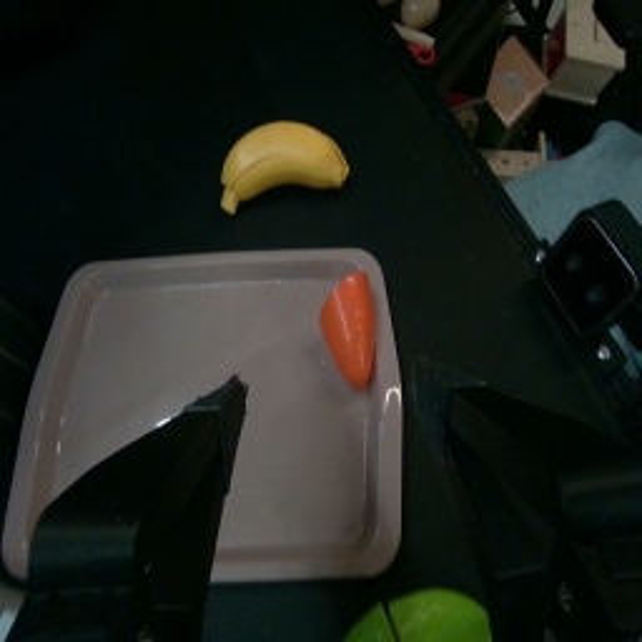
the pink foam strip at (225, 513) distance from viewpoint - Not in this picture
yellow banana in frame - Y
